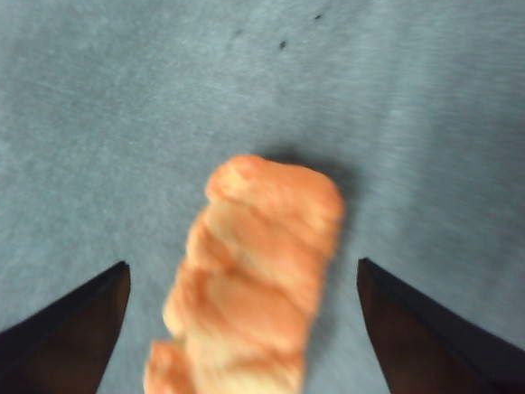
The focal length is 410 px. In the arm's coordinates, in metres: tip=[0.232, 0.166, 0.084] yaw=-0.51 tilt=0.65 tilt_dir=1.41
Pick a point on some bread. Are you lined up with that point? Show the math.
Bread: at (249, 272)
Where the gripper would land if lowered straight down: (264, 274)
Offset right in the image: about -0.005 m
Offset up in the image: about 0.001 m
Image right, in the arm's axes = (cos(yaw), sin(yaw)) = (cos(-0.51), sin(-0.51)) = (0.873, -0.488)
Image up, in the arm's axes = (-sin(yaw), cos(yaw)) = (0.488, 0.873)
Move = offset right * image right + offset up * image up = -0.005 * (0.873, -0.488) + 0.001 * (0.488, 0.873) = (-0.004, 0.003) m
New position = tip + move = (0.232, 0.166) + (-0.004, 0.003) = (0.228, 0.169) m
Length of the move = sqrt((-0.004)^2 + 0.003^2) = 0.005 m
Lined up (within 0.02 m)? 0.005 < 0.02, so yes
